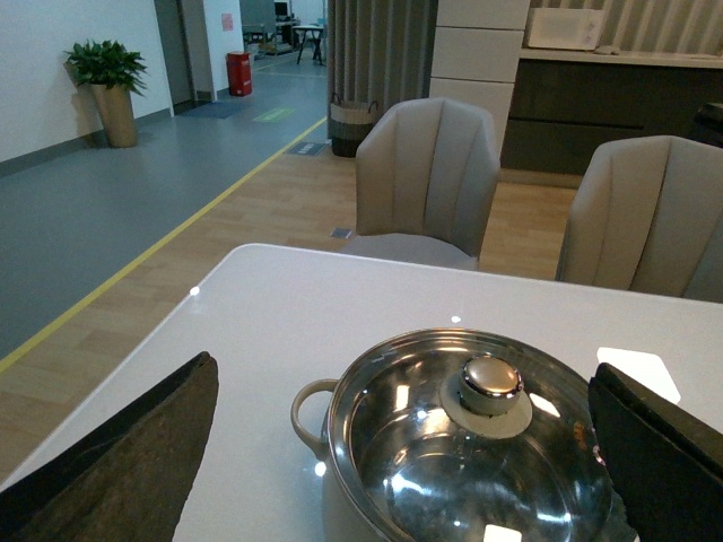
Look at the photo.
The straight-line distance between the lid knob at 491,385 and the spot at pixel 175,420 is 29 centimeters.
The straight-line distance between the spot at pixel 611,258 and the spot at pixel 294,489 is 105 centimeters.
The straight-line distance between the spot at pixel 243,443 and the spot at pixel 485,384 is 30 centimeters.
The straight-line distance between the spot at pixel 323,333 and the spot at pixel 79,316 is 169 centimeters.
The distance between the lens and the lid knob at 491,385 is 34 centimeters.
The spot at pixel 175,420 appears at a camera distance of 8 centimeters.
